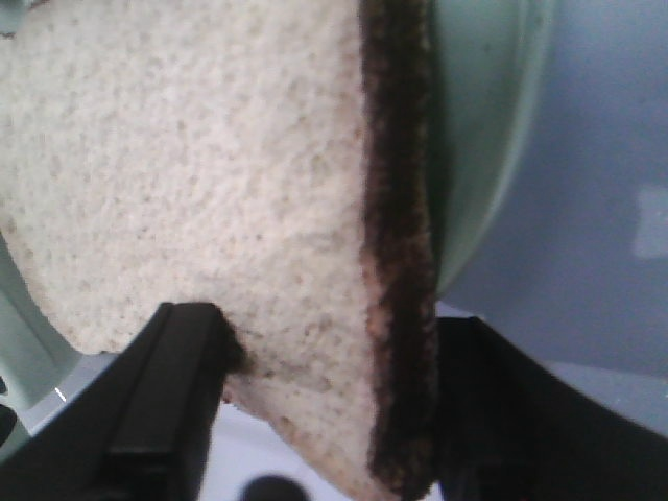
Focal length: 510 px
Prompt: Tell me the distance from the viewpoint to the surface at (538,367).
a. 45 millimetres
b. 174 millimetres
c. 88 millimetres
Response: c.

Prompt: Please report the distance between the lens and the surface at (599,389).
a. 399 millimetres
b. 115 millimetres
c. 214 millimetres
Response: b.

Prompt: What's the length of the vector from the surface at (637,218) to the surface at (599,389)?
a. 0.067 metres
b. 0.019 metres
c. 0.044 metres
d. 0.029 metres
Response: c.

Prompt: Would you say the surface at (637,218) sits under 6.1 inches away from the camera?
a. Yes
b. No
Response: a.

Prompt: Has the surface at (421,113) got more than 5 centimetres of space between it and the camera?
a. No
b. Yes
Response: b.

